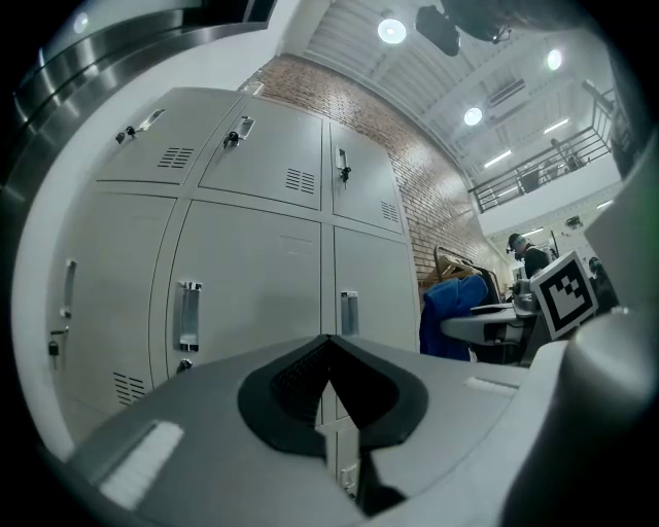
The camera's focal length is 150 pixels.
Query: Distance from camera to the doors located at column 248, row 278: does it exceed 100 mm?
Result: Yes
Query: From this vantage point, how far off is the spot at pixel column 370, row 276?
Result: 359 mm
Query: Has the spot at pixel column 244, row 126 got more than 200 mm of space between it and the camera?
Result: Yes
